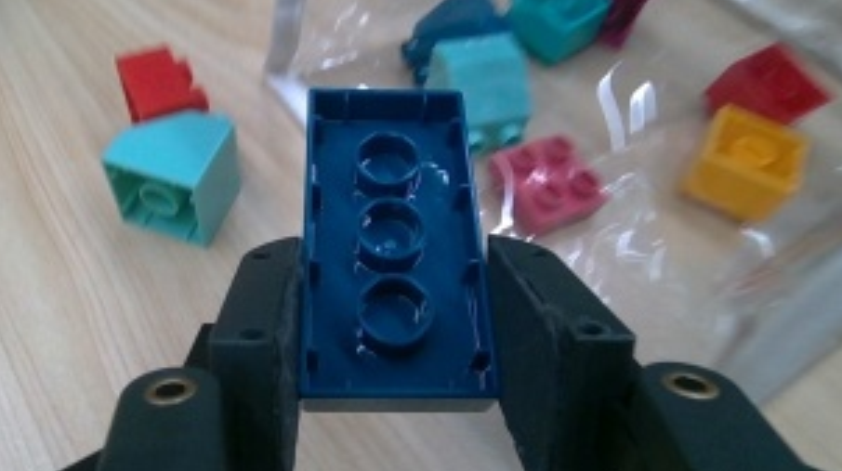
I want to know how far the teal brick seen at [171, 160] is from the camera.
~0.182 meters
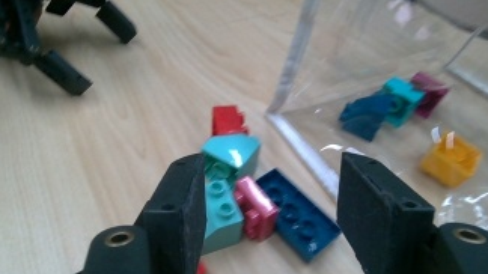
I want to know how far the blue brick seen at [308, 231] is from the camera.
~0.211 meters
